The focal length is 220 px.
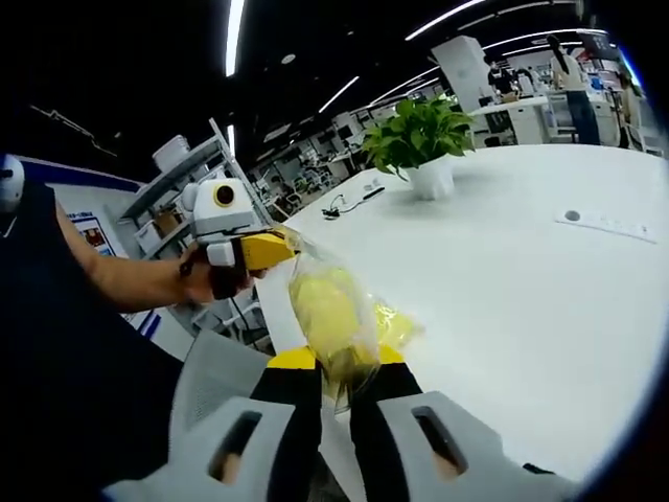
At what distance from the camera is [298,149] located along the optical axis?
542.8cm

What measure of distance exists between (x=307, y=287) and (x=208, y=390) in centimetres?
29.2

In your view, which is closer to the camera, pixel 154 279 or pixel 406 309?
pixel 154 279

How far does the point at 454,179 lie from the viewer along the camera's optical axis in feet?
2.291

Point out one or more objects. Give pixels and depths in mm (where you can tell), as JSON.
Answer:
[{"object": "flat socket strip", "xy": [607, 223]}, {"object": "clear plastic bag", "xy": [331, 313]}, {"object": "large white table", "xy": [524, 304]}, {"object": "potted plant", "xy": [424, 136], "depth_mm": 510}]

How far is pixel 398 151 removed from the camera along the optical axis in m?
0.593

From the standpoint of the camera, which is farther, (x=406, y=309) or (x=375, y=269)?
(x=375, y=269)

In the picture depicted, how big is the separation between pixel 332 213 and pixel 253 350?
78.0 centimetres

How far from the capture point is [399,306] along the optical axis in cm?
36.9

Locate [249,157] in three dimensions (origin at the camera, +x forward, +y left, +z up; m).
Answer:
(5.206, 2.313, 2.368)

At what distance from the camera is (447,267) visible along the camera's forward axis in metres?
0.382

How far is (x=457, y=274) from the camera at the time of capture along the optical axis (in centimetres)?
35.3

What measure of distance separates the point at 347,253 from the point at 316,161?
215.77 inches

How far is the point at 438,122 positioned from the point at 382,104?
533.8 centimetres

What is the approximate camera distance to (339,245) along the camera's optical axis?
28.97 inches

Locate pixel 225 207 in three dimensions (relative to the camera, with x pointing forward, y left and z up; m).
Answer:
(0.223, 0.125, 0.044)

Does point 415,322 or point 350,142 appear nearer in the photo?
point 415,322

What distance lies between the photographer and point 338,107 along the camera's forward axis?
4.931 m
